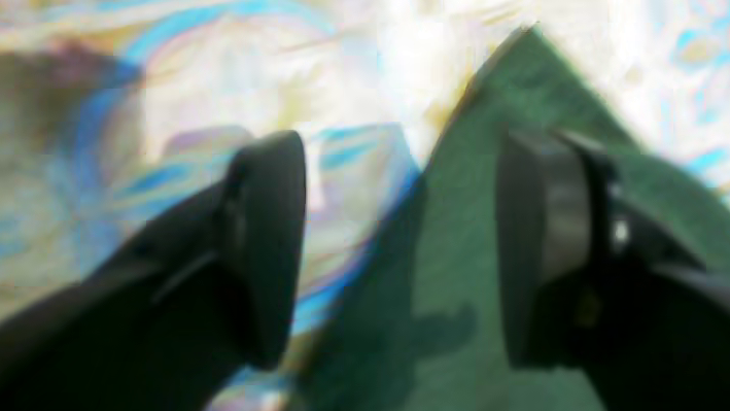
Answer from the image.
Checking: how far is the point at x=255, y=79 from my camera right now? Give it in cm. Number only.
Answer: 15.5
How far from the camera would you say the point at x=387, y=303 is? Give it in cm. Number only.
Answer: 16.7
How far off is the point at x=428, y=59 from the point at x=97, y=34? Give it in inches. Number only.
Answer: 3.5
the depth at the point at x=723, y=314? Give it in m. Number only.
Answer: 0.062
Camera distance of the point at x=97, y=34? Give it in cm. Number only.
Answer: 14.6
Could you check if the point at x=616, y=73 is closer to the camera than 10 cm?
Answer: Nope
